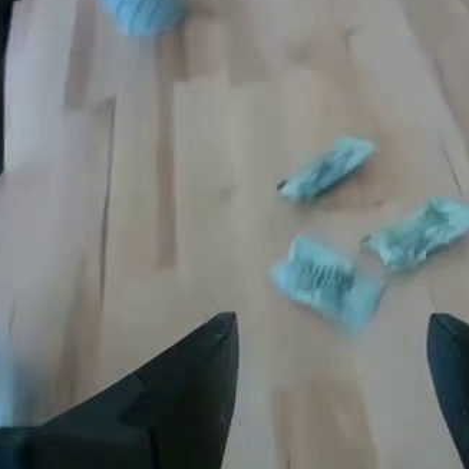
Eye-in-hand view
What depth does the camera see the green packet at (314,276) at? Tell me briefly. The depth is 242 mm.
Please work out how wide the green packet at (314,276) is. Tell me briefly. Maybe 32 mm.
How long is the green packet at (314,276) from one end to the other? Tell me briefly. About 54 mm, I think.
